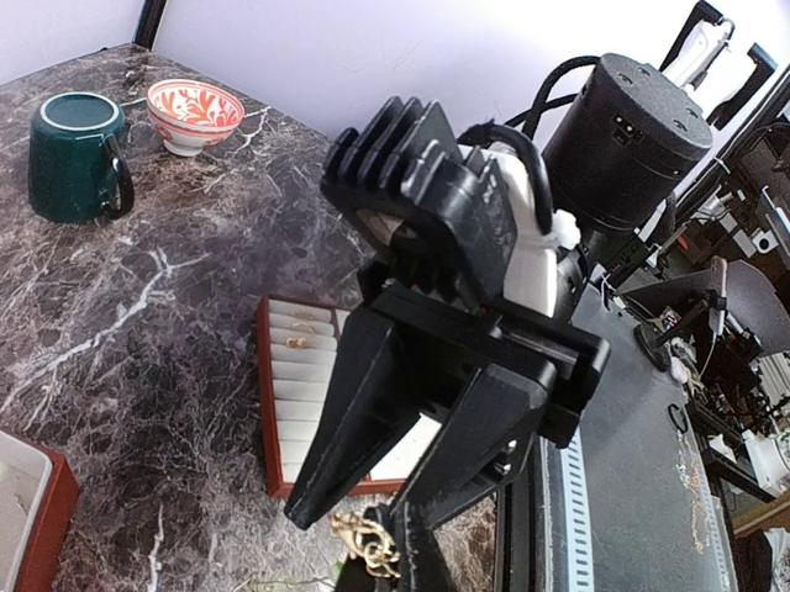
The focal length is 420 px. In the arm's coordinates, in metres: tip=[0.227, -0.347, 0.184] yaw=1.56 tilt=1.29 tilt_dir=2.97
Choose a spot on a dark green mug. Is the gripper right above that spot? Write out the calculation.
Dark green mug: at (78, 172)
Spot straight below the gripper: (247, 588)
Error right in the image ≈ -0.212 m
Error up in the image ≈ 0.227 m
Image right, in the arm's axes = (cos(yaw), sin(yaw)) = (cos(1.56), sin(1.56)) = (0.011, 1.000)
Image up, in the arm's axes = (-sin(yaw), cos(yaw)) = (-1.000, 0.011)
Move = error right * image right + error up * image up = -0.212 * (0.011, 1.000) + 0.227 * (-1.000, 0.011) = (-0.229, -0.210) m
New position = tip + move = (0.227, -0.347) + (-0.229, -0.210) = (-0.002, -0.557) m
Length of the move = sqrt((-0.229)^2 + (-0.210)^2) = 0.311 m
Lined up (within 0.02 m)? 0.311 >= 0.02, so no
